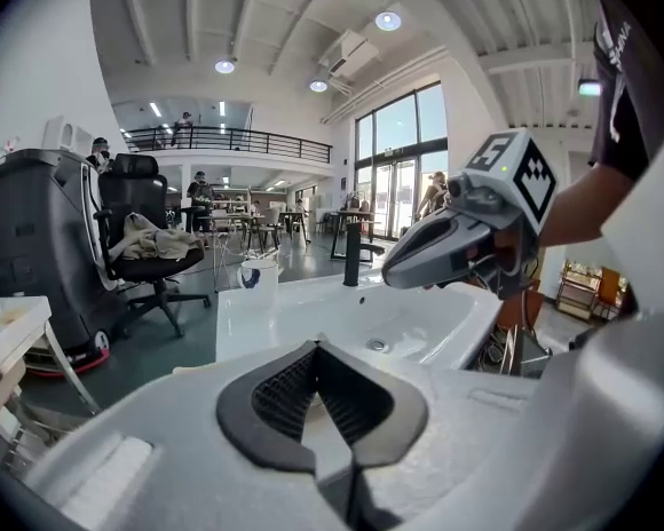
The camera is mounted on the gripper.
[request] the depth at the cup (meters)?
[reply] Approx. 0.31 meters.
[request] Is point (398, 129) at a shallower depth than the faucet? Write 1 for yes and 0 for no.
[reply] 0
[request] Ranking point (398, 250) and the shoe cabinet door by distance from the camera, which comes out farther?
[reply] Not in the image.
